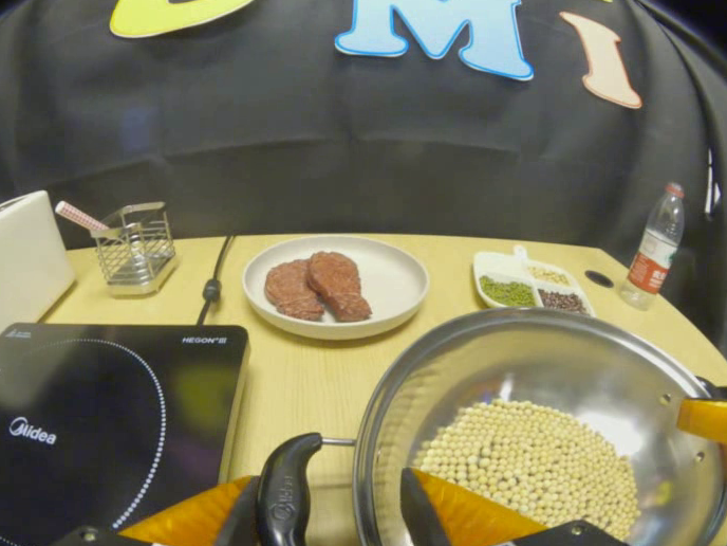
| black induction cooktop (x, y) | (81, 422) |
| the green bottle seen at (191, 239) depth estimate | green bottle not found |
| steel pot pixel | (557, 359) |
